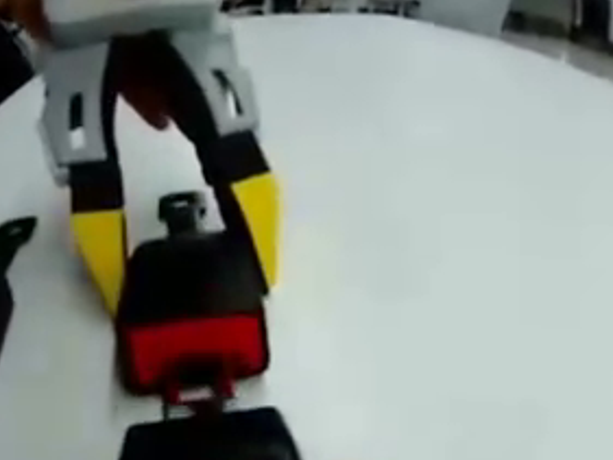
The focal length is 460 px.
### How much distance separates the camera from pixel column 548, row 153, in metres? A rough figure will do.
That's 0.38 m.

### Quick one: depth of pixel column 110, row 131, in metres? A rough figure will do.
The camera is 0.18 m from pixel column 110, row 131.

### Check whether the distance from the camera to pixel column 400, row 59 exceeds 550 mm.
Yep

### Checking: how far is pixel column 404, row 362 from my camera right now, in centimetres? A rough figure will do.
It's about 17 cm away.

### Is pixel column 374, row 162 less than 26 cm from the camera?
Nope

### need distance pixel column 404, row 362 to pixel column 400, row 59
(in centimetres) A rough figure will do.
~65 cm

